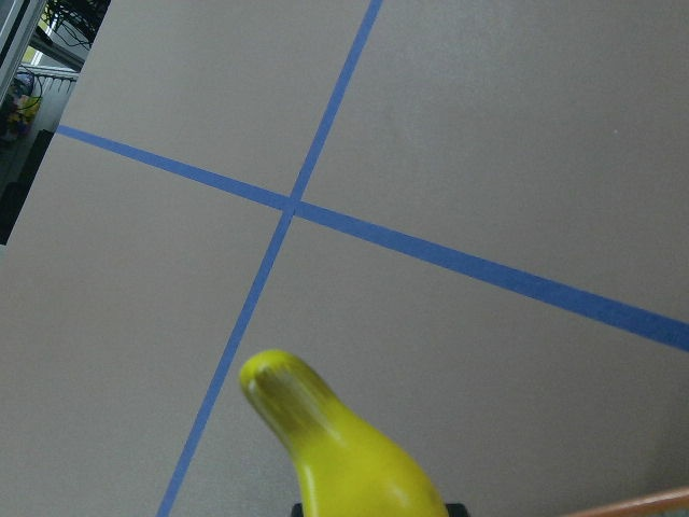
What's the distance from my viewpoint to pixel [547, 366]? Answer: 20.8 centimeters
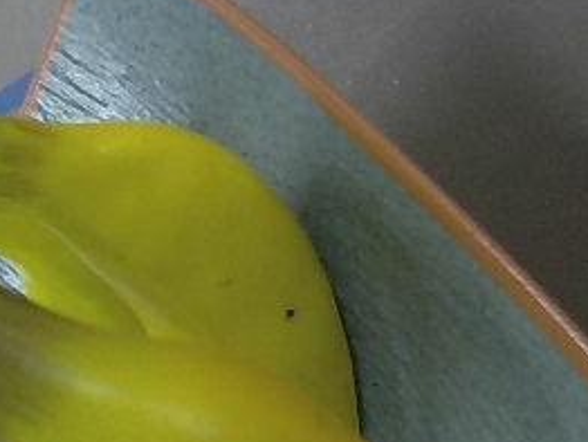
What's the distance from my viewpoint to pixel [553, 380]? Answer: 17.6 centimeters
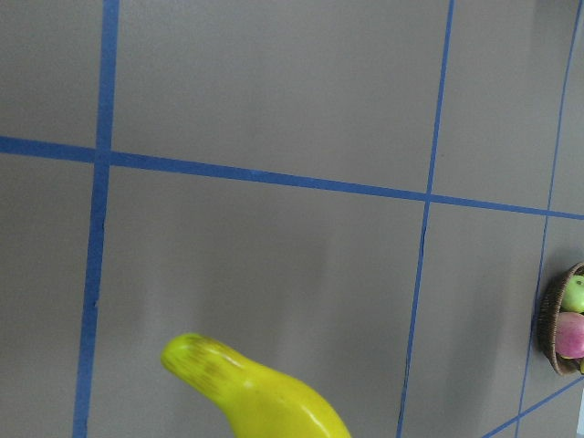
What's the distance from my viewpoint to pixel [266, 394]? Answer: 24.3 centimeters
